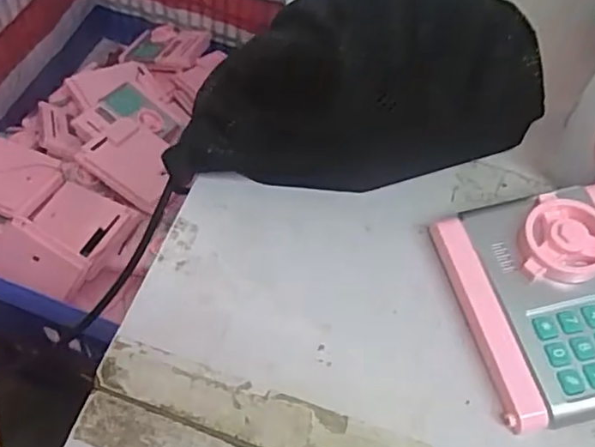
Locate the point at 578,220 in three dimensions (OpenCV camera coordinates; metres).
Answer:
(0.160, -0.002, 0.359)

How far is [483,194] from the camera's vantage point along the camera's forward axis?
1.400 ft

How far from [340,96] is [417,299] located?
128 millimetres

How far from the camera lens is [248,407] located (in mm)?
314

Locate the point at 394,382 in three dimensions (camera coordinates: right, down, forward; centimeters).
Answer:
(5.3, 8.7, 33.4)

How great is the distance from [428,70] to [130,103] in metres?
0.852

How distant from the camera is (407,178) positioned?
41.2 centimetres

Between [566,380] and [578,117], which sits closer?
[566,380]

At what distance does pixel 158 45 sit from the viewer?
1.247 m

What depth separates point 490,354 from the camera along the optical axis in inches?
13.48

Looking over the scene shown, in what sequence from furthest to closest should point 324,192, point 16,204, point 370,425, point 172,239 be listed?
point 16,204 → point 324,192 → point 172,239 → point 370,425

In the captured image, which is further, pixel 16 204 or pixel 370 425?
pixel 16 204

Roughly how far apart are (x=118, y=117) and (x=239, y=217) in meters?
0.727

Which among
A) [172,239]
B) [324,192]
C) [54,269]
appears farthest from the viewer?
[54,269]

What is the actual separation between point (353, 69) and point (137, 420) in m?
0.220

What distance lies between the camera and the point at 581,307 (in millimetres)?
346

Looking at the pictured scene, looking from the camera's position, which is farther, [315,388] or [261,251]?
[261,251]

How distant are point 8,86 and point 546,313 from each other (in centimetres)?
110.5

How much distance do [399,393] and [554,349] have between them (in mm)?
87

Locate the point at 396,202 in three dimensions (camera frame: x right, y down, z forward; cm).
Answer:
(6.5, -1.4, 40.6)

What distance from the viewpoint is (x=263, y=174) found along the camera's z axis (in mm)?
393

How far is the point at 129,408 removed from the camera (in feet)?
1.023

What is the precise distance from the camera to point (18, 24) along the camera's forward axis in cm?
108.0
